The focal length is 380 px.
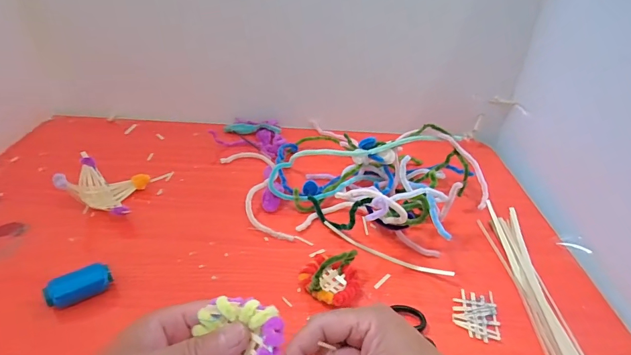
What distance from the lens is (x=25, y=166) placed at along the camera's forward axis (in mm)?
521

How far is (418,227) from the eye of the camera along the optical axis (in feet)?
1.565

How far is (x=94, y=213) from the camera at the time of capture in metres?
0.454

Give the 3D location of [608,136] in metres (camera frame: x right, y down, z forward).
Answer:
(0.329, -0.046, 0.429)

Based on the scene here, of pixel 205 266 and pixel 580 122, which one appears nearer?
pixel 205 266

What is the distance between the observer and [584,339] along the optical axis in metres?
0.372

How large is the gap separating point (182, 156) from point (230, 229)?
188mm

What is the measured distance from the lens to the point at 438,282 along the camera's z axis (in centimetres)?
41.0

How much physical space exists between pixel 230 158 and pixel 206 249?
0.595 feet

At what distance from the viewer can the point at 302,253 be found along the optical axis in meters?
0.431

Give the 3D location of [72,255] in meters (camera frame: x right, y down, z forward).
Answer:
(-0.260, 0.084, 0.410)

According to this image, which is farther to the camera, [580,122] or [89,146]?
[89,146]

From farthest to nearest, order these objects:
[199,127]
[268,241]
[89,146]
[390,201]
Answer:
[199,127], [89,146], [268,241], [390,201]

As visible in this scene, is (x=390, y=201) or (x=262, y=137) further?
(x=262, y=137)

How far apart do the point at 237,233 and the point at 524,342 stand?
0.316 meters

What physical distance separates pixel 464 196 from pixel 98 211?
1.572 ft

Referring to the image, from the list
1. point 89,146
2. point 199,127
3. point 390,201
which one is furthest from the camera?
point 199,127

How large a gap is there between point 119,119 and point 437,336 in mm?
577

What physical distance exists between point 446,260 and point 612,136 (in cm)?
22.5

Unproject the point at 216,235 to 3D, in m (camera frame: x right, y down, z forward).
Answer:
(-0.114, 0.068, 0.440)

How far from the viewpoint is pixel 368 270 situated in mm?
413

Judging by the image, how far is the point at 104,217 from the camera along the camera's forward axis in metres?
0.454

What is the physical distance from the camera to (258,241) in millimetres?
440
